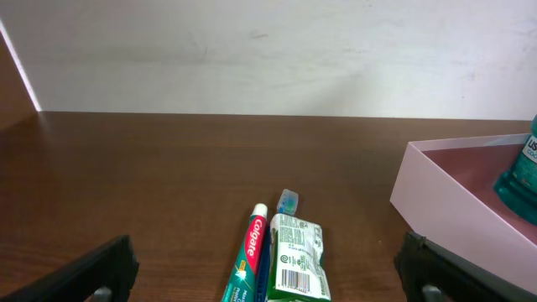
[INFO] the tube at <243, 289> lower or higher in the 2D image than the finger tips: Lower.
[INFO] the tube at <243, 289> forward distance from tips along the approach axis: 9 centimeters.
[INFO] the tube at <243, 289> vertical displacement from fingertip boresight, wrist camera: Down by 15 centimeters.
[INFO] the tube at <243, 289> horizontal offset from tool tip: Left by 2 centimeters.
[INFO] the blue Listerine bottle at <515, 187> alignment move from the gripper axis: Right by 32 centimeters, down by 12 centimeters.
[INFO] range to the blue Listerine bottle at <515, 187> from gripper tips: 41 centimeters.
